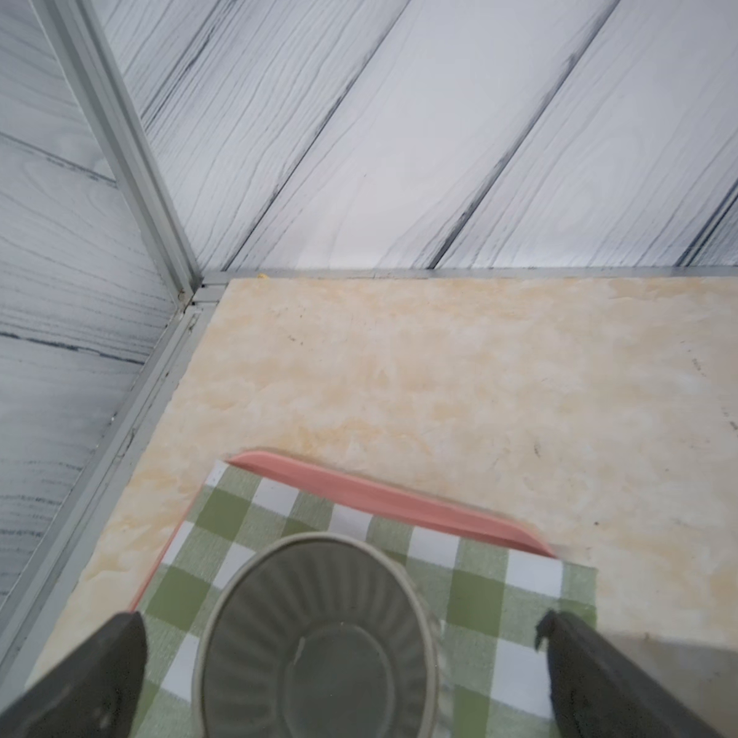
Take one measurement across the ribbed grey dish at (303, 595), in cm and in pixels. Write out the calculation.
Real size ~ 8.8 cm
Edge pixels: (203, 635), (438, 635)
Size in the image = 438 - 203 = 235 px
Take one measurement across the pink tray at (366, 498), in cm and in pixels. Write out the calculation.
Real size ~ 19.4 cm
Edge pixels: (232, 458), (549, 546)
Size in the image = sqrt((549 - 232)**2 + (546 - 458)**2) = 329 px
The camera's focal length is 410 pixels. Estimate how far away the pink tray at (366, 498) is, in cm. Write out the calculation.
Depth = focal length * real size / size in the image = 410 * 19.4 / 329 = 24.2 cm
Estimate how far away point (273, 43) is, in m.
0.331
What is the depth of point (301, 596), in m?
0.195
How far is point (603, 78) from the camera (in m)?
0.311
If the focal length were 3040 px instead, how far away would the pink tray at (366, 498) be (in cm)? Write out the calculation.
Depth = focal length * real size / size in the image = 3040 * 19.4 / 329 = 179.3 cm
